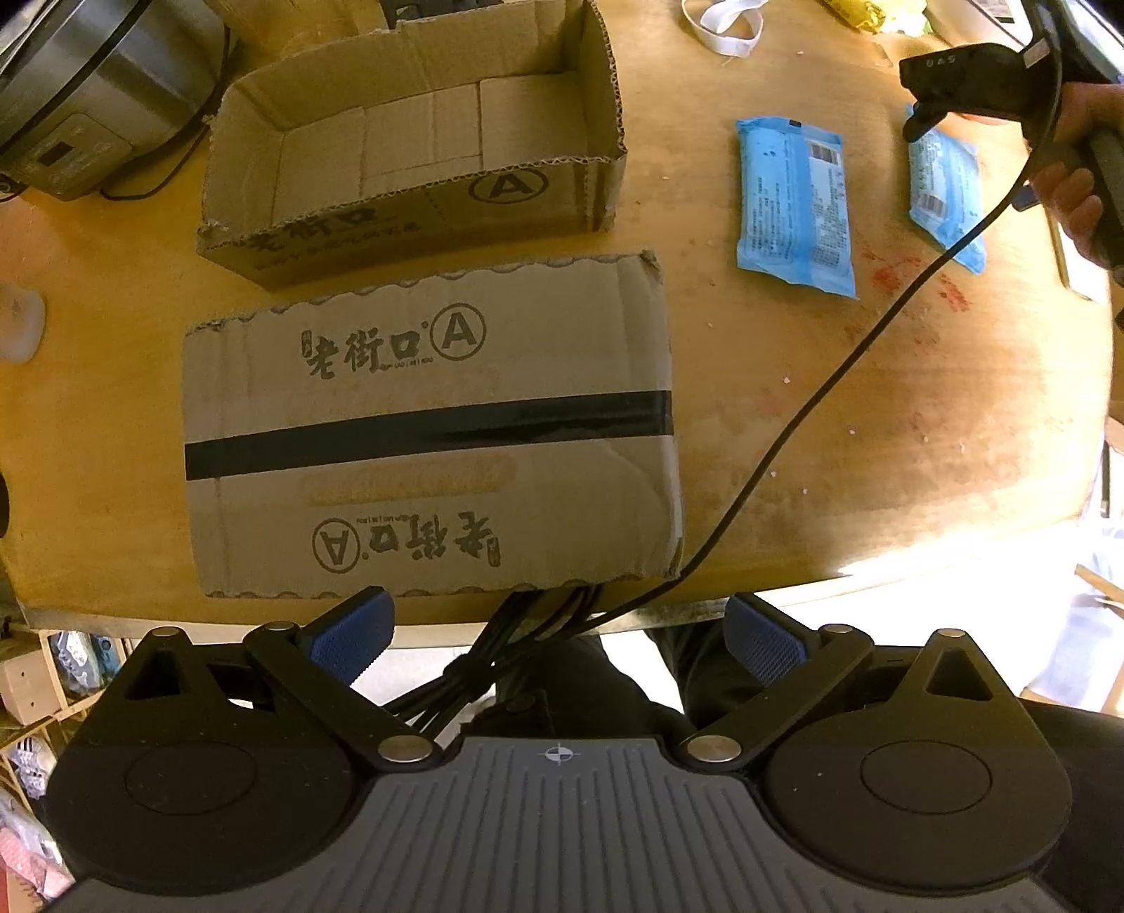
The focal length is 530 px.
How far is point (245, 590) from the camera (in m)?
0.20
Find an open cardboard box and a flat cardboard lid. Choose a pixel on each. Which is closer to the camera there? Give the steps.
Open cardboard box: pixel (415, 141), depth ≈ 28.3 cm
Flat cardboard lid: pixel (429, 429), depth ≈ 20.2 cm
Comparison: 20.2 < 28.3
Closer: flat cardboard lid
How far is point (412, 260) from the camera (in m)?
0.29
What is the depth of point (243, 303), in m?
0.29
